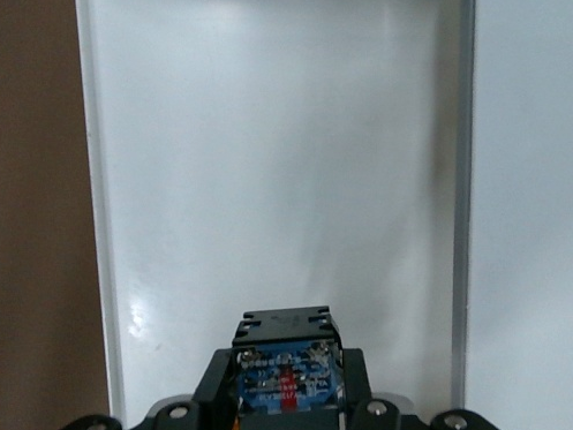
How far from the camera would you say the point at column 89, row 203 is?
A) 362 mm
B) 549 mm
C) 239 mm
C
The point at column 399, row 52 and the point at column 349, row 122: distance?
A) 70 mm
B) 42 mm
B
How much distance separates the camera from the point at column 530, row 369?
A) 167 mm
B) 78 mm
A
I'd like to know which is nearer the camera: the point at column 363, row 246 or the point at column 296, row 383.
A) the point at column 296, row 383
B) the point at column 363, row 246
A
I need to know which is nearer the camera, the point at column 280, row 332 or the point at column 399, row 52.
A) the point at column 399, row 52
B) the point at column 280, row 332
B
